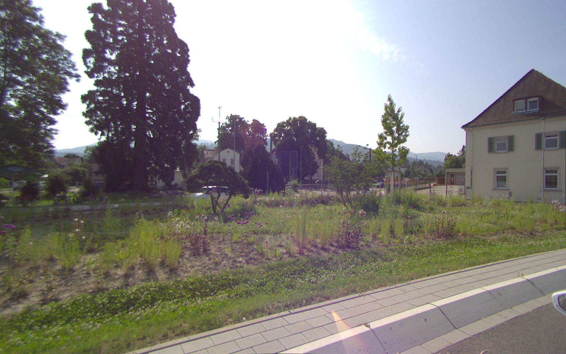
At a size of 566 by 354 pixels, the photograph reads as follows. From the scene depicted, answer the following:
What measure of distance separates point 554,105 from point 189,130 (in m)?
42.3

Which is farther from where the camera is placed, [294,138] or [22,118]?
[294,138]

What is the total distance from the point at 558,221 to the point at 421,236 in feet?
22.6

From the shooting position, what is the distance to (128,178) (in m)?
33.4

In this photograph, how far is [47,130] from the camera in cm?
2390

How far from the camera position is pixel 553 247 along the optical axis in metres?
5.82

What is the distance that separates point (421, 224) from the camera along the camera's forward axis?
7.73m

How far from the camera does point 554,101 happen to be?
1185 inches

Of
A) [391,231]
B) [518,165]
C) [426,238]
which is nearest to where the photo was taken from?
[426,238]

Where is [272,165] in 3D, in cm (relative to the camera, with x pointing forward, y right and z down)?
(4362, -188, -191)

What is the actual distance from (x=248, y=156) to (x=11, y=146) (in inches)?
1079

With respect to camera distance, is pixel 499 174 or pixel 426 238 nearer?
pixel 426 238

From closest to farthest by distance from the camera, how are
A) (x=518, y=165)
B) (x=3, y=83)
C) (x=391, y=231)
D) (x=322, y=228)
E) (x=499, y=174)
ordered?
1. (x=322, y=228)
2. (x=391, y=231)
3. (x=3, y=83)
4. (x=518, y=165)
5. (x=499, y=174)

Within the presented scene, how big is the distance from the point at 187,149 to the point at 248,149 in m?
10.4

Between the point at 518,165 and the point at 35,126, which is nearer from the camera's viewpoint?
the point at 35,126

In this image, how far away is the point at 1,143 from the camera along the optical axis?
19347 millimetres

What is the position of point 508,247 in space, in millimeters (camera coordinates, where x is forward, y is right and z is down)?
(5718, 4401, 1300)

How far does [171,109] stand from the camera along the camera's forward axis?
34.3 meters

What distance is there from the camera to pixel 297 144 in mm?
77051

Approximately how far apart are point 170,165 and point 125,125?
658 centimetres

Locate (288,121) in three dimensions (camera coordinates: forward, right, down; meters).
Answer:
(78.09, 0.90, -14.73)

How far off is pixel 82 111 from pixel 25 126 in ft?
46.2

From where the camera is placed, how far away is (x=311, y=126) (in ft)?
260
